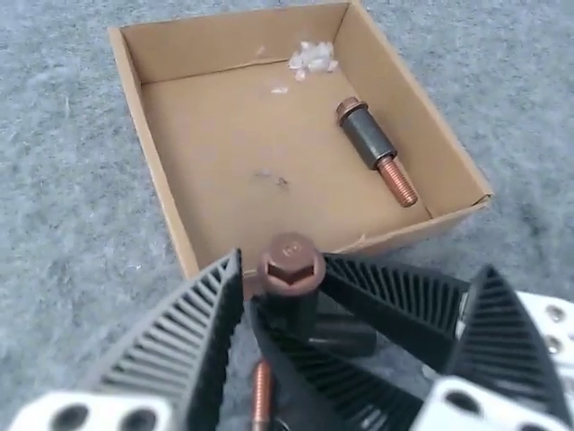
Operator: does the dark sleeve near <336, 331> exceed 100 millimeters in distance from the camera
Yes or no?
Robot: Yes
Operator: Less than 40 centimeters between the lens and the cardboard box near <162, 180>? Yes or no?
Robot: Yes
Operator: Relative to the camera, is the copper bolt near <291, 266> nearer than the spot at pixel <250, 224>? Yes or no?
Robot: Yes
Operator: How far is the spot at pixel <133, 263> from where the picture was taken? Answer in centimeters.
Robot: 20.0
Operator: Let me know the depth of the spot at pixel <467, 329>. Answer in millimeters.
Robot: 96
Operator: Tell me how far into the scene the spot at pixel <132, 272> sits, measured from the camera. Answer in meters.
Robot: 0.197
